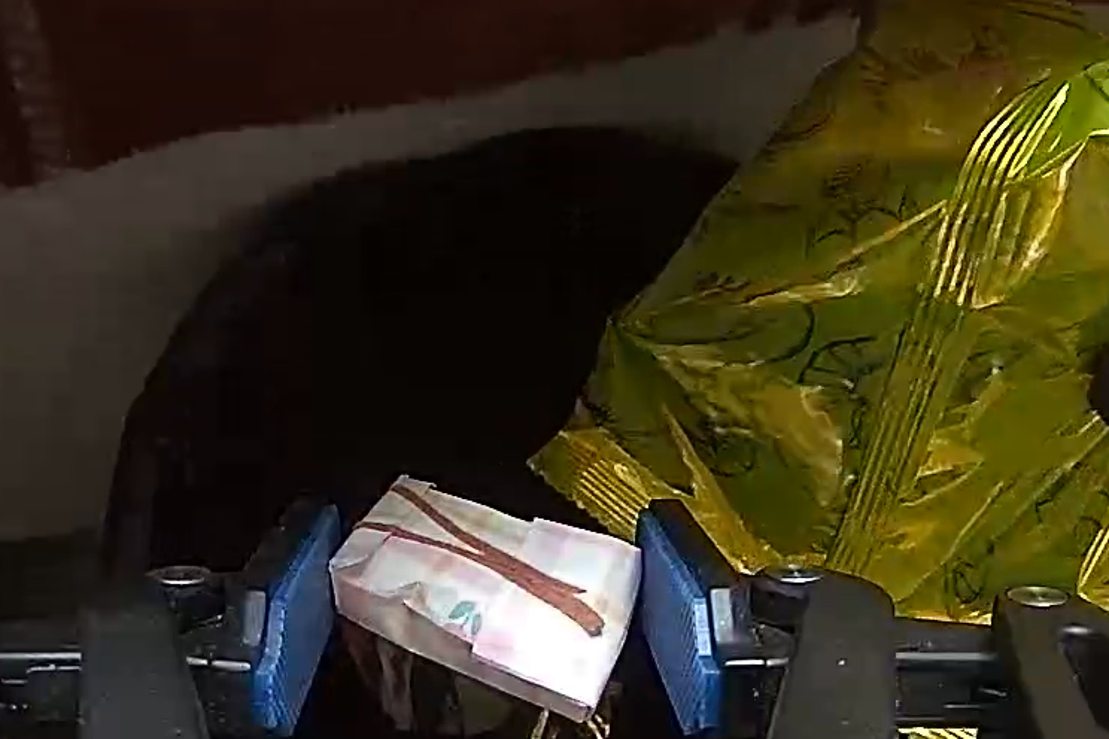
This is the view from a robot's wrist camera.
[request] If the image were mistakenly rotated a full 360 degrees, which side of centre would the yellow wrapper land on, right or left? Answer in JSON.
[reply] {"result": "right"}
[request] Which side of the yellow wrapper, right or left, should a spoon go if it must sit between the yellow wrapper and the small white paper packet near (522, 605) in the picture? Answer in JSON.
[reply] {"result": "left"}
